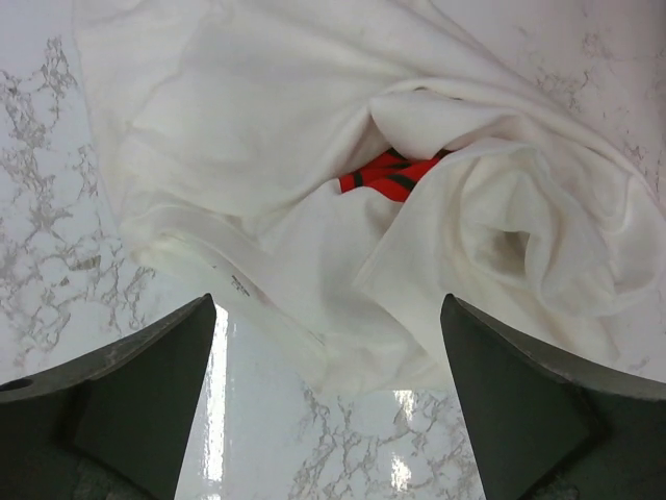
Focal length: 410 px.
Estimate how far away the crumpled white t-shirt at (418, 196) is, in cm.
30.2
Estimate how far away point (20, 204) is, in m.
0.316
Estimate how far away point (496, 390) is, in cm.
10.1
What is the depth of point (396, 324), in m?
0.284
